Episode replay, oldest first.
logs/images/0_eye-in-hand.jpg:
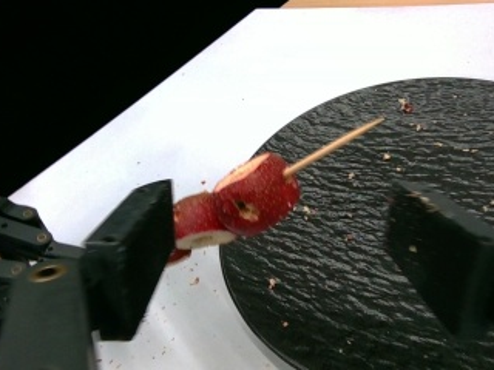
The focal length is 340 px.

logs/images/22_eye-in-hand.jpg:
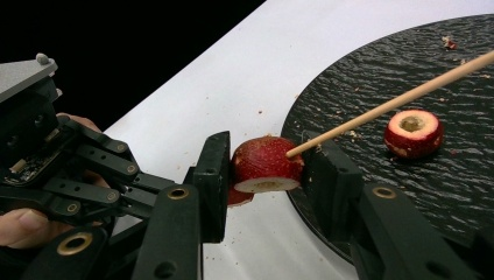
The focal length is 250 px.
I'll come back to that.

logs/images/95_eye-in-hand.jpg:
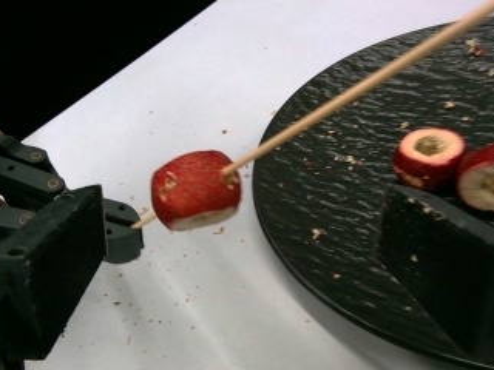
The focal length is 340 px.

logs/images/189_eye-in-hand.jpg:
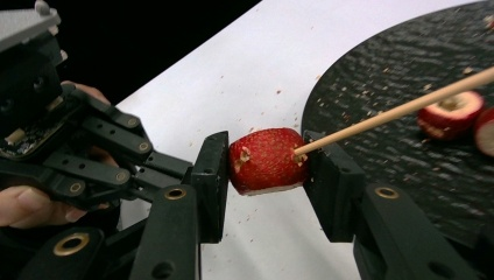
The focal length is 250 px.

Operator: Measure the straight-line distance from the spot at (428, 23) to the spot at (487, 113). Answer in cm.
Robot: About 11.5 centimeters
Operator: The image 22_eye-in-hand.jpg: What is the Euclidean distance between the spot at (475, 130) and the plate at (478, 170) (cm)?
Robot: About 2.8 centimeters
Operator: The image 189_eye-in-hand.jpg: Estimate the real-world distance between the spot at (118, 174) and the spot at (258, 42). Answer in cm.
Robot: About 29.7 centimeters
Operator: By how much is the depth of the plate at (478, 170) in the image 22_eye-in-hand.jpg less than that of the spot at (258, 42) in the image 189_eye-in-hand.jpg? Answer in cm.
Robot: 23.2 centimeters
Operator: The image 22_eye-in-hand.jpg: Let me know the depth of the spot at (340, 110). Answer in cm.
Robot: About 20.8 centimeters
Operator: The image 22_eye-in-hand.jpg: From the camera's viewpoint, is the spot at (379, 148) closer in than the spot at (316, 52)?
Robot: Yep
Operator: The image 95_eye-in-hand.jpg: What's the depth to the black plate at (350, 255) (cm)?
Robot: About 15.7 centimeters
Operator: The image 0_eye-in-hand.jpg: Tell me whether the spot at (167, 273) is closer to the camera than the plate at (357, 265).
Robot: Nope
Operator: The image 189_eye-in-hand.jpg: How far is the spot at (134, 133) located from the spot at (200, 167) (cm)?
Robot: About 10.0 centimeters
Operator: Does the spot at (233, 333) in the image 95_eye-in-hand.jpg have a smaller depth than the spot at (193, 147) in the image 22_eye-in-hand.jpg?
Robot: Yep
